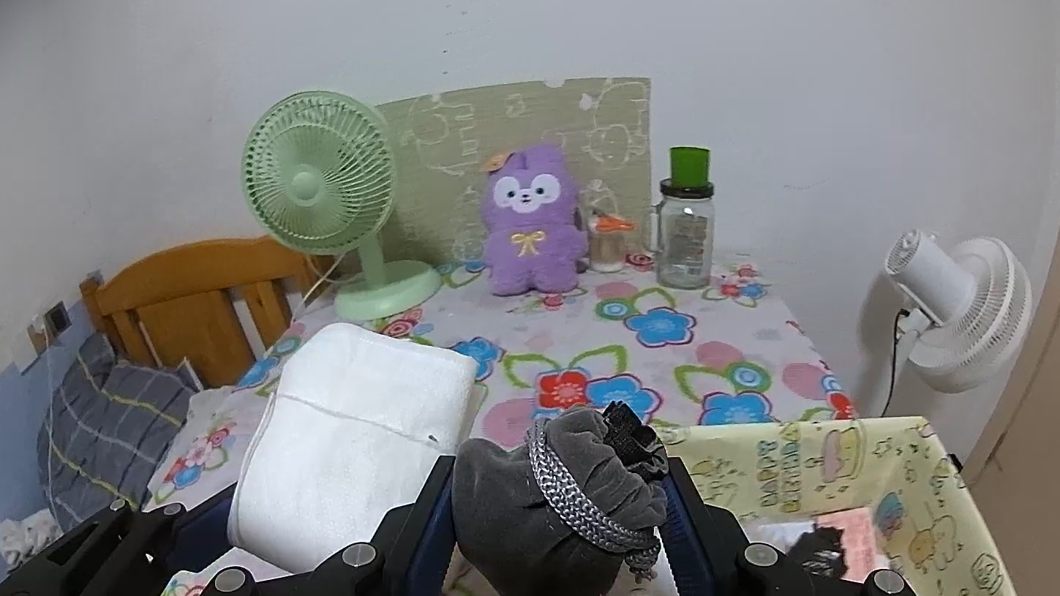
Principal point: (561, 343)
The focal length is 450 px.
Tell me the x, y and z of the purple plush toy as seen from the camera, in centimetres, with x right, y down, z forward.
(-3.0, -14.5, 58.0)

